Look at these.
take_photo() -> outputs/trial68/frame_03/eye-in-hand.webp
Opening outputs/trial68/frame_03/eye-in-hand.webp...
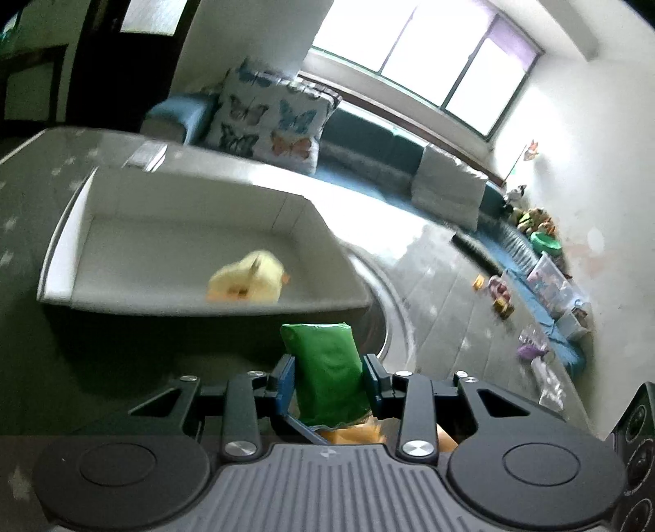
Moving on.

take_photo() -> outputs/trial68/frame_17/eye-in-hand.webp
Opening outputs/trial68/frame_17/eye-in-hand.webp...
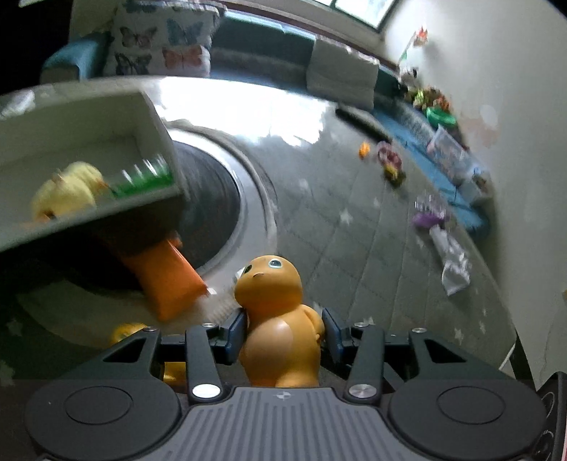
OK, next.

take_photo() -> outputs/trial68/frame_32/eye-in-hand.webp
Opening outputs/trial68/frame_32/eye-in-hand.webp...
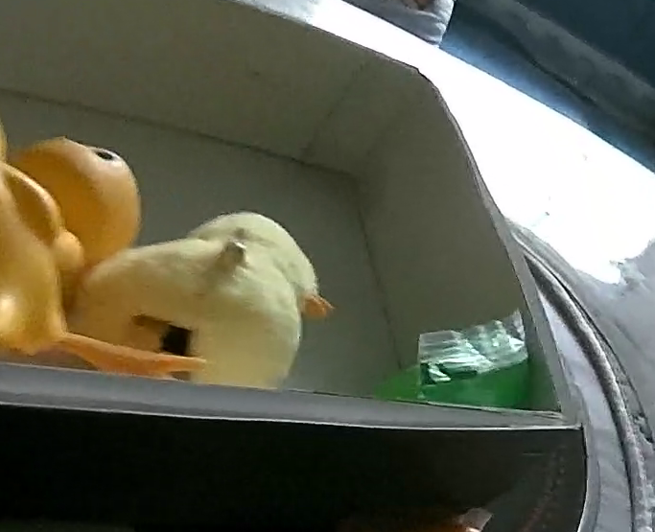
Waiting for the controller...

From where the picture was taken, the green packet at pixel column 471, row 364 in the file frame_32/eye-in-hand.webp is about 0.2 m away.
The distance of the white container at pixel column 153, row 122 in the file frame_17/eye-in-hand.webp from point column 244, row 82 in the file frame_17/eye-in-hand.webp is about 1.4 m.
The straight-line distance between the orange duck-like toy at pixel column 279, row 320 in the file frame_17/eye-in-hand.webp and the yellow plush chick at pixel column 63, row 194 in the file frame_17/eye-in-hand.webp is 0.2 m.
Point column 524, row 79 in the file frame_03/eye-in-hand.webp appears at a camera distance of 2.1 m.
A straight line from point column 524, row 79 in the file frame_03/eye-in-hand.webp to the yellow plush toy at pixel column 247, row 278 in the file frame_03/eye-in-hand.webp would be 3.5 m long.
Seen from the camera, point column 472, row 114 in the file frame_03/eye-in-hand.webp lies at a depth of 2.4 m.
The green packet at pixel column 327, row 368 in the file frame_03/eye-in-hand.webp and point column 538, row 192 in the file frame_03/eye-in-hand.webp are 2.7 m apart.
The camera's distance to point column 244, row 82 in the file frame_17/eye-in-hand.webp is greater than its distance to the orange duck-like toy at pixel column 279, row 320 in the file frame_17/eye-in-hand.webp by 1.3 m.
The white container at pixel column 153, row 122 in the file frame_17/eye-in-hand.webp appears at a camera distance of 0.2 m.
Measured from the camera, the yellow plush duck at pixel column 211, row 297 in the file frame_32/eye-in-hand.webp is 0.2 m away.
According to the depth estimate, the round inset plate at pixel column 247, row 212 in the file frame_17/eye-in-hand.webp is 0.3 m from the camera.
